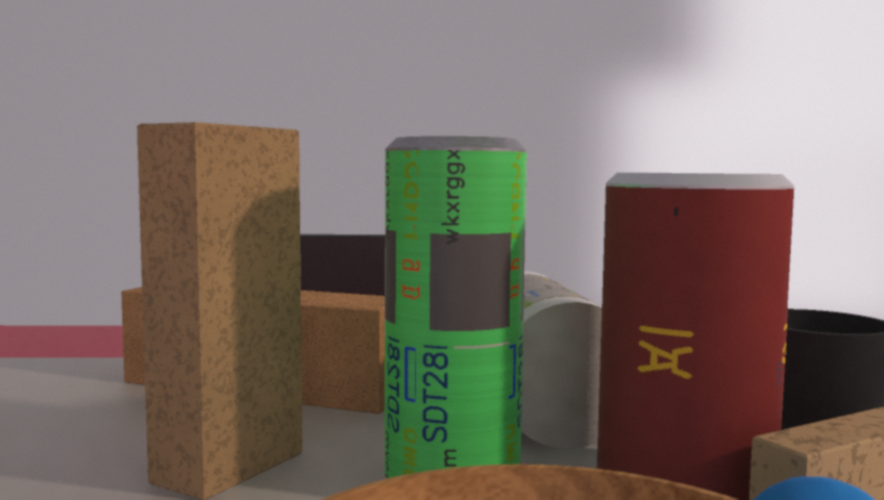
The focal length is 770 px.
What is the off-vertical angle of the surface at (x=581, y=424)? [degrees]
Around 0°.

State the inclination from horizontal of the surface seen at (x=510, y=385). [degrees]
Around 90°.

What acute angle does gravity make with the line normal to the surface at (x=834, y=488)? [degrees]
Around 8°.

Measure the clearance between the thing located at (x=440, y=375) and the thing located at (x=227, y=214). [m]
Around 0.04 m.

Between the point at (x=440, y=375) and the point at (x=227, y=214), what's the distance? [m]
Around 0.10 m.

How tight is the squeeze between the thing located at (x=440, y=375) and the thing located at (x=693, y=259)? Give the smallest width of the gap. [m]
Around 0.03 m.

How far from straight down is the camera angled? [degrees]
Around 84°.

